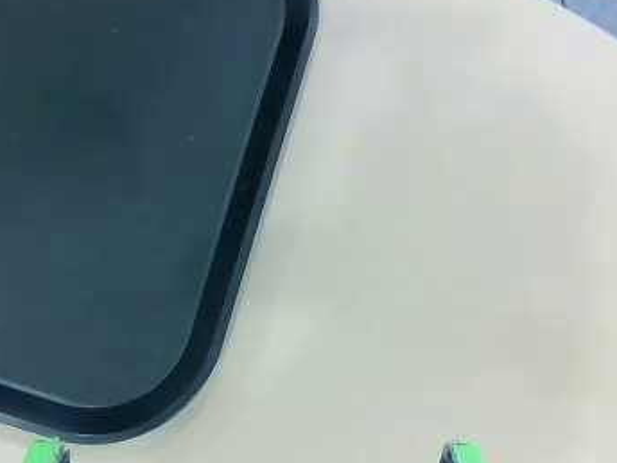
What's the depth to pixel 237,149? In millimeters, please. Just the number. 301
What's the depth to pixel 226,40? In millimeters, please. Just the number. 304
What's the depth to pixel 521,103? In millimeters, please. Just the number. 347
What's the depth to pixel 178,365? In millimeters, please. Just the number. 285
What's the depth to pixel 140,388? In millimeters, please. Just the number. 281
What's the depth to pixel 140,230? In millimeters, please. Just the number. 286
